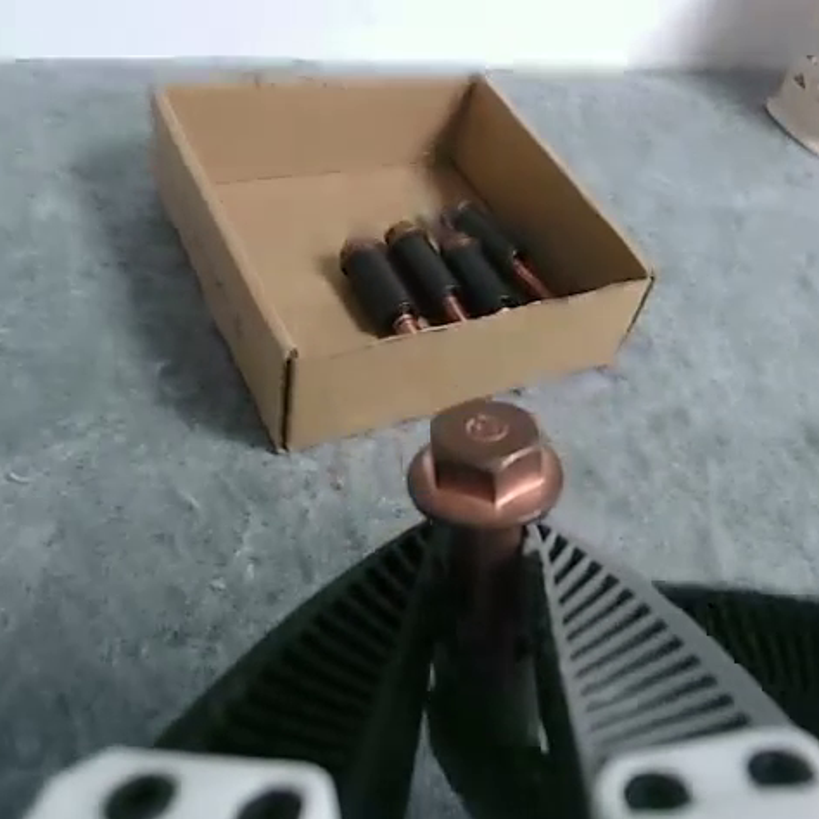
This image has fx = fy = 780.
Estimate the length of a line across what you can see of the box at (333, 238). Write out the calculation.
Actual span ≈ 15.6 cm
Opposite edges: (199, 278), (567, 170)
Span in pixels = √((567 − 199)² + (278 − 170)²) = 384 px
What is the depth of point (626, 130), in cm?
48.8
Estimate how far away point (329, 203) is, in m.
0.363
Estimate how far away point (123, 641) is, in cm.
21.7
